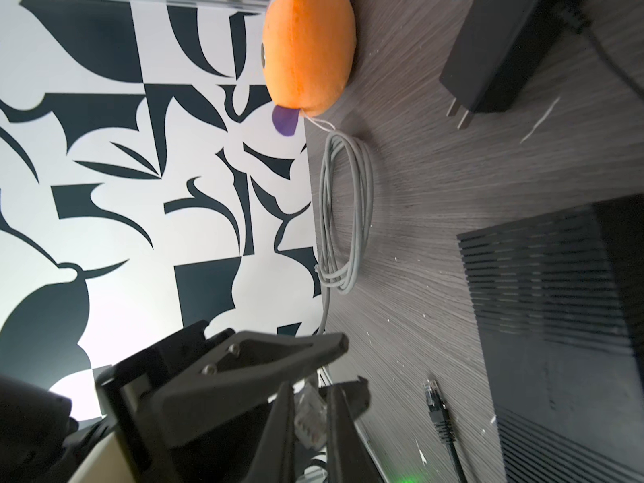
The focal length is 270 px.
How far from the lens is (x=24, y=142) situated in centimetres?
45.8

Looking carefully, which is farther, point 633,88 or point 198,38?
point 198,38

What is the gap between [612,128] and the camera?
0.366 feet

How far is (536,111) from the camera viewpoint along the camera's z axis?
137 mm

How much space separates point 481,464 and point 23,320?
2.351 feet

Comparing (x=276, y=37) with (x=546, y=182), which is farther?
(x=276, y=37)

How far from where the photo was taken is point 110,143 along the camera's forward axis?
497 millimetres

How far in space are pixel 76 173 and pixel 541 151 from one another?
66.1cm

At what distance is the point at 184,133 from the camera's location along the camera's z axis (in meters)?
0.534

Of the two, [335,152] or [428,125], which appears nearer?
[428,125]

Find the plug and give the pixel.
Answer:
(309, 411)

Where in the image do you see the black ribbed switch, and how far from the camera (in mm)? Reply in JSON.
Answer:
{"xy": [573, 313], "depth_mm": 108}

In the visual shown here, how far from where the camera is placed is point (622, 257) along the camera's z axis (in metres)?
0.097

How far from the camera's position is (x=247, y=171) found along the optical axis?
577mm

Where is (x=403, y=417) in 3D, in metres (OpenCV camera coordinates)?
(0.091, 0.184, 0.300)

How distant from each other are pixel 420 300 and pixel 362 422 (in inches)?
11.31

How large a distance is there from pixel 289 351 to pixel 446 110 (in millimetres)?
181

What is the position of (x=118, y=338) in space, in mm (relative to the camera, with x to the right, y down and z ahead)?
(-404, 180, 527)

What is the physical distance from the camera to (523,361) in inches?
5.14
